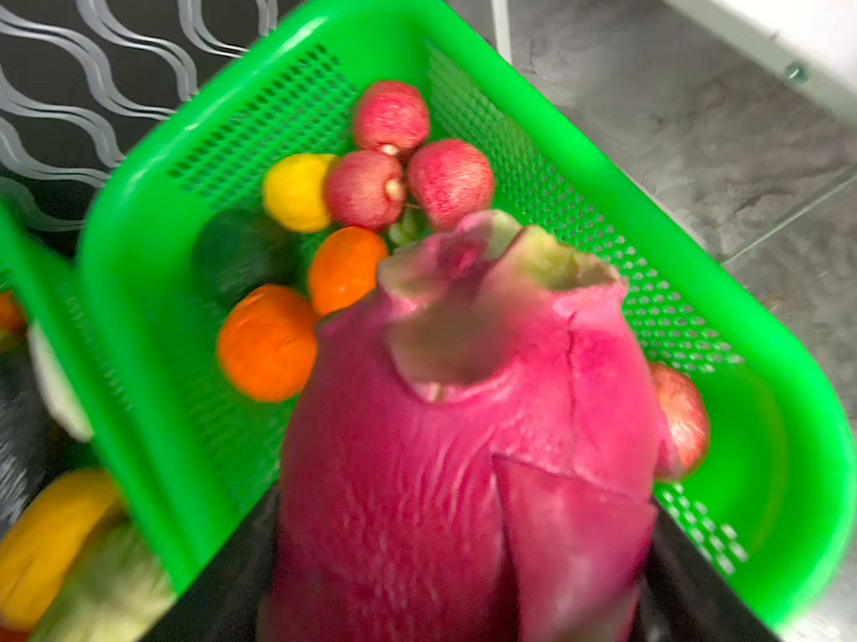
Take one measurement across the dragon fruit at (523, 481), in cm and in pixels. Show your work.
True size ~ 6.7 cm
Edges: (295, 409), (655, 523)
Apparent size = sqrt((655 - 295)**2 + (523 - 409)**2) = 378 px
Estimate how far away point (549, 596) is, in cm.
6.2
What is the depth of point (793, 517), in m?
0.170
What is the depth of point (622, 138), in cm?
31.4
